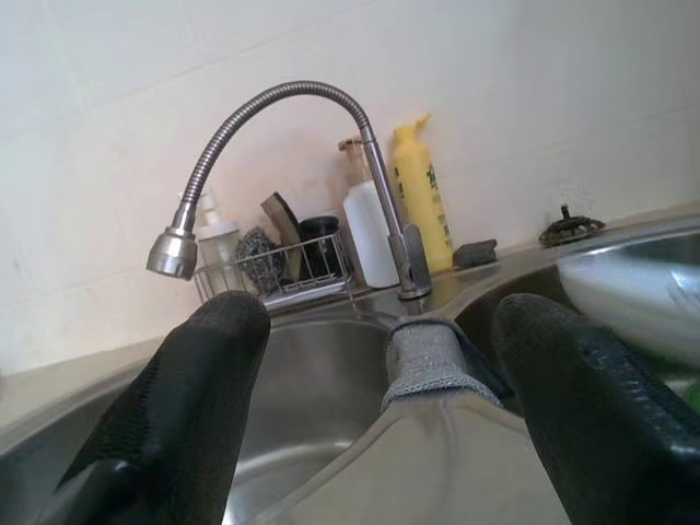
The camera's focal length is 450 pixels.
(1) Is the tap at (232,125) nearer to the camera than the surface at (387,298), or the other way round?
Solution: tap at (232,125)
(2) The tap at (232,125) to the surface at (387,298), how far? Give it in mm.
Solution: 257
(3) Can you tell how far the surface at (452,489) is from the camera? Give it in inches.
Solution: 7.4
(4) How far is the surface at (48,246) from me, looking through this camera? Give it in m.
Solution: 0.690
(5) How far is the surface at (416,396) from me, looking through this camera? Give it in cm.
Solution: 28.4
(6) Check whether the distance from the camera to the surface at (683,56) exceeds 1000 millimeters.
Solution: no
